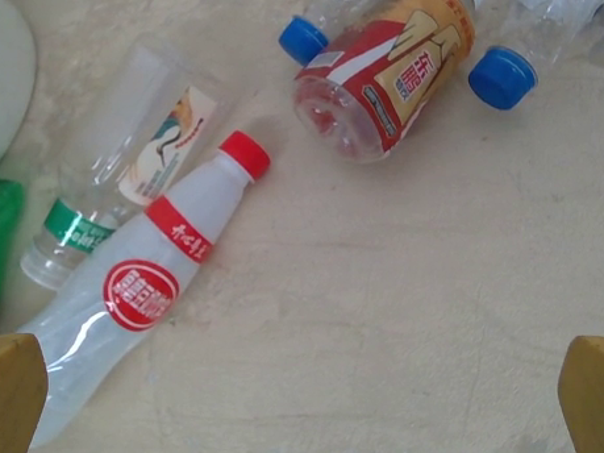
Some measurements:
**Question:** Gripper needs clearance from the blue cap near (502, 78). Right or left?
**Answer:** left

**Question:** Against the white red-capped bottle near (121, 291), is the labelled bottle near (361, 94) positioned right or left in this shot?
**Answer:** right

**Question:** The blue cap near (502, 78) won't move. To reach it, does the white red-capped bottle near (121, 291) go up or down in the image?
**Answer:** up

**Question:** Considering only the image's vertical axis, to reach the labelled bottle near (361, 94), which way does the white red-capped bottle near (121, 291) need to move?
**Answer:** up

